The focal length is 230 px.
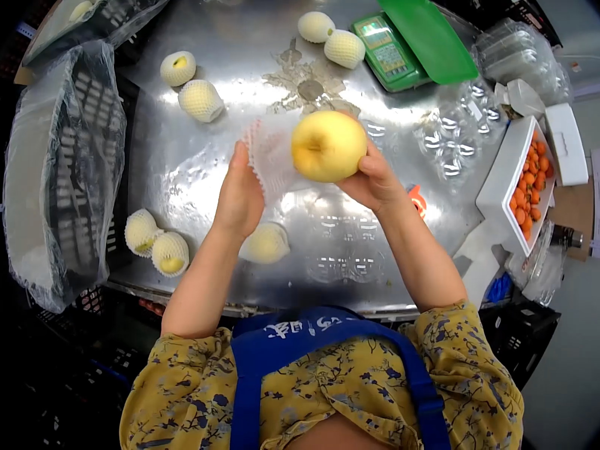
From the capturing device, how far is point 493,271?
0.576m

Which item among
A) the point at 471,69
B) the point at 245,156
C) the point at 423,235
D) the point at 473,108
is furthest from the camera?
the point at 473,108

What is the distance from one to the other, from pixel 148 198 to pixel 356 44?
61.6cm

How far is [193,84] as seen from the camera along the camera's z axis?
0.386 m

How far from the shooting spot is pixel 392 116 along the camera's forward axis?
0.503 meters

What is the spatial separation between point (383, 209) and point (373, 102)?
1.147 ft

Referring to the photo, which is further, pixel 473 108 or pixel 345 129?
pixel 473 108

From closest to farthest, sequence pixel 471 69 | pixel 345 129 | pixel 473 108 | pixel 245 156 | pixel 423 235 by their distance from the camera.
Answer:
pixel 345 129
pixel 245 156
pixel 423 235
pixel 471 69
pixel 473 108

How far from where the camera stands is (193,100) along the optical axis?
395mm

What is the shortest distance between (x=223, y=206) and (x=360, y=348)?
8.89 inches

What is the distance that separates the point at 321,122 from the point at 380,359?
0.854ft

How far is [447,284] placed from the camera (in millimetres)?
277

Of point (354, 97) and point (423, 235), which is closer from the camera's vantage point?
point (423, 235)

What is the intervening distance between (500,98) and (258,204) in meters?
0.875

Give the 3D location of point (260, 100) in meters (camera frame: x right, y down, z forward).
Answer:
(-0.094, -0.289, 0.476)

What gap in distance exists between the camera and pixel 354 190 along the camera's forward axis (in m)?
0.295

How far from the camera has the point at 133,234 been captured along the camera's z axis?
0.409m

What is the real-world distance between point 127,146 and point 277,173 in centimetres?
46.6

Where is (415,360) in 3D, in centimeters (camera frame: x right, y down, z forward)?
(13.0, 15.7, 20.9)

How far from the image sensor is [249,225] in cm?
28.7

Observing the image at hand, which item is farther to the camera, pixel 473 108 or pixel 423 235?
pixel 473 108

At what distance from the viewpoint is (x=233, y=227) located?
264 mm

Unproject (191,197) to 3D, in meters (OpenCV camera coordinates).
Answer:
(-0.257, -0.064, 0.499)
